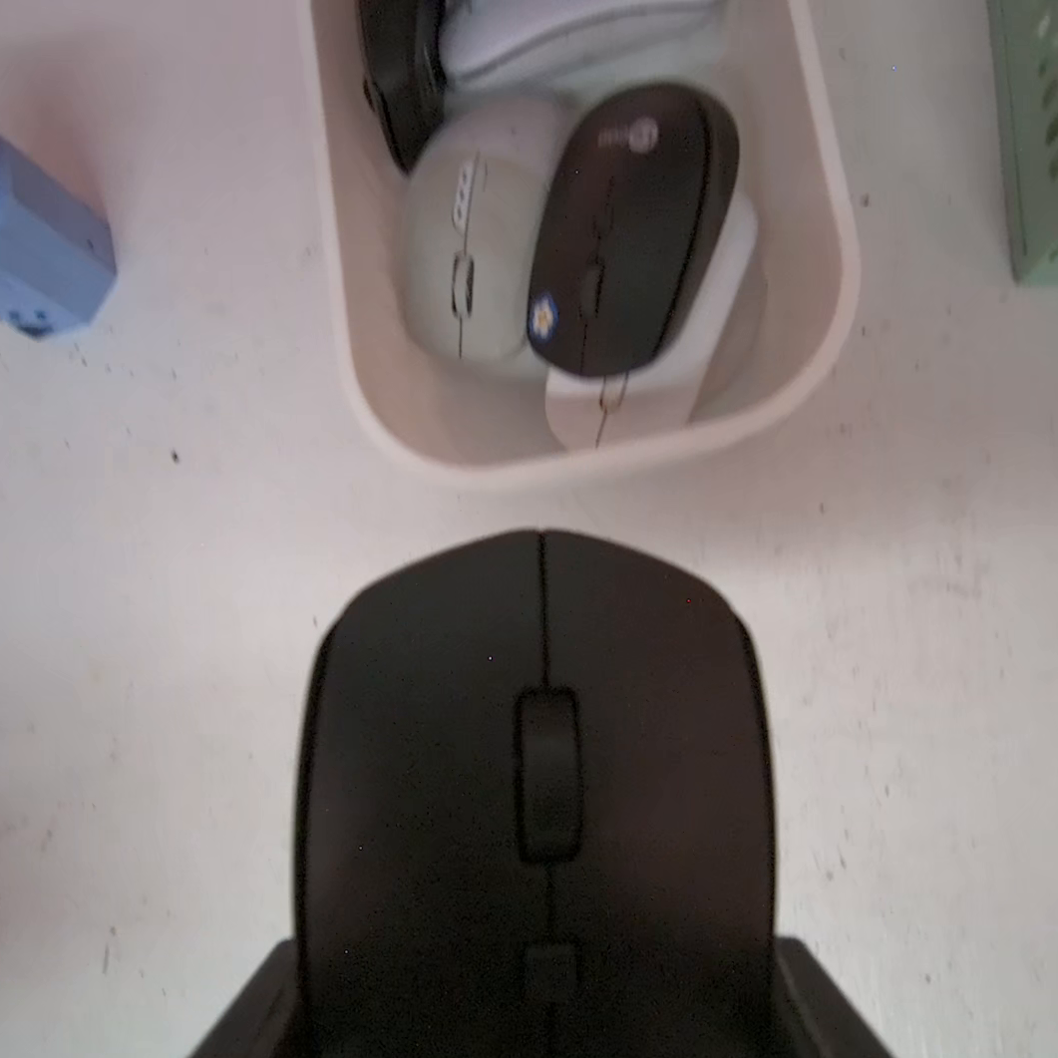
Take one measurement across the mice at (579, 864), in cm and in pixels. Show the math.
Physical span ≈ 5.3 cm
Edge pixels: (295, 864), (773, 864)
Apparent span = 773 - 295 = 478 px
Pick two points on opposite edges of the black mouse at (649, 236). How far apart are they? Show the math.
Physical span ≈ 6.0 cm
Edge pixels: (546, 202), (710, 256)
Apparent span = √((710 - 546)² + (256 - 202)²) = 173 px
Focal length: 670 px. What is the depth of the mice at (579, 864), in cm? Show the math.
Distance = focal length × physical span / apparent span = 670 × 5.3 / 478 = 7.4 cm
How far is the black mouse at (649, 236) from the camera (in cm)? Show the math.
Distance = focal length × physical span / apparent span = 670 × 6.0 / 173 = 23.2 cm
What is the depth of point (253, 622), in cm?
28.3
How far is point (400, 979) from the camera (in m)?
0.072
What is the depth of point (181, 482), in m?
0.293
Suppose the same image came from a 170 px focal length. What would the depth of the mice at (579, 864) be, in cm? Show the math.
Distance = focal length × physical span / apparent span = 170 × 5.3 / 478 = 1.9 cm
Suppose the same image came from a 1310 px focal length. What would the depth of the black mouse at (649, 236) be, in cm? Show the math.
Distance = focal length × physical span / apparent span = 1310 × 6.0 / 173 = 45.4 cm
